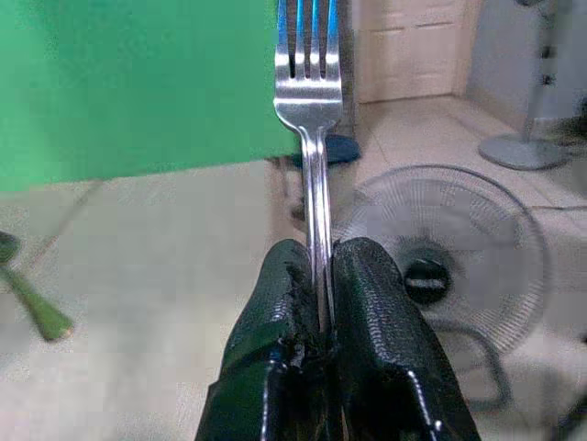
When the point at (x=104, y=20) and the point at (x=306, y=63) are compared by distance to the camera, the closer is the point at (x=306, y=63).
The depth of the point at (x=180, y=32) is 35.9 cm.
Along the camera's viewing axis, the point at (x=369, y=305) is 6.6 cm out.
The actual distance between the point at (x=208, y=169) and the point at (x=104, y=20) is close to 17.5 cm.
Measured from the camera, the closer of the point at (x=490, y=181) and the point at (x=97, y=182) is the point at (x=97, y=182).
